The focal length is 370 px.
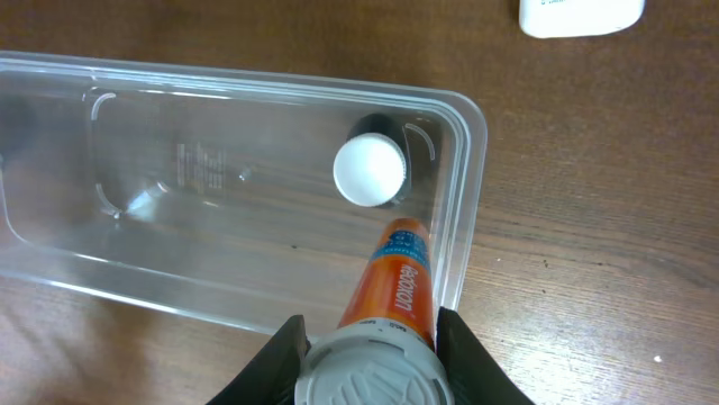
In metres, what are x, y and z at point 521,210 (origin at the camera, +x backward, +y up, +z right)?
(-0.254, -0.007, 0.116)

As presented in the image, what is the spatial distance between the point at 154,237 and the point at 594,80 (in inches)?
14.12

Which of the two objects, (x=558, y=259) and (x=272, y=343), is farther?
(x=558, y=259)

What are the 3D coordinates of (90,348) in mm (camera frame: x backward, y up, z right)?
(-365, -149, -269)

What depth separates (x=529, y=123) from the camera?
0.24 meters

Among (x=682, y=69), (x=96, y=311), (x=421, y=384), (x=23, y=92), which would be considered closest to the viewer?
(x=421, y=384)

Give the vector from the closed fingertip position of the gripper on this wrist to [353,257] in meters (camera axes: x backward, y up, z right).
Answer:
(-0.191, -0.009, -0.002)

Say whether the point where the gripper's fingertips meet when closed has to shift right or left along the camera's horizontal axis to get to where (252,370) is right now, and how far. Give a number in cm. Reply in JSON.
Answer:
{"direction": "left", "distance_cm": 1.8}

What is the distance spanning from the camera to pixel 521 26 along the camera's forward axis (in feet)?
0.71

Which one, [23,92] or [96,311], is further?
[96,311]

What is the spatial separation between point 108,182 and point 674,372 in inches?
18.44

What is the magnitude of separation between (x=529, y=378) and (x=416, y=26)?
272mm

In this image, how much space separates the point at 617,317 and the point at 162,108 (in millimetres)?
378

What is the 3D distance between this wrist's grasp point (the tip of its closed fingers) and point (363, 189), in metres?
0.07

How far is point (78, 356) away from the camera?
14.62 inches

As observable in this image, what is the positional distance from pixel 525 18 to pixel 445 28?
0.162 feet

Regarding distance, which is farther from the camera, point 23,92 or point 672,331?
point 23,92

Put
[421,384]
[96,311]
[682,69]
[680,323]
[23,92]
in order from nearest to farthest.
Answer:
[421,384], [682,69], [680,323], [23,92], [96,311]

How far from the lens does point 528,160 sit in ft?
0.81

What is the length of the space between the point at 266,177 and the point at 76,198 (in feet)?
0.62

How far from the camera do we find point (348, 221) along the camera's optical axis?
28.1 centimetres

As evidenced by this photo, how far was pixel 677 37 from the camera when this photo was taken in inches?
8.50

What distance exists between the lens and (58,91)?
308mm

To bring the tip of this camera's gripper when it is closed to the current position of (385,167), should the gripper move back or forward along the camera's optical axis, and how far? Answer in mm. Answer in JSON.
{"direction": "forward", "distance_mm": 57}

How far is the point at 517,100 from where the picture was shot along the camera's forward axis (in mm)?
240

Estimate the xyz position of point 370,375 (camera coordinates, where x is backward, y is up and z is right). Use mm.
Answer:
(-74, -35, 3)

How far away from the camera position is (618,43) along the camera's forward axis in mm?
222
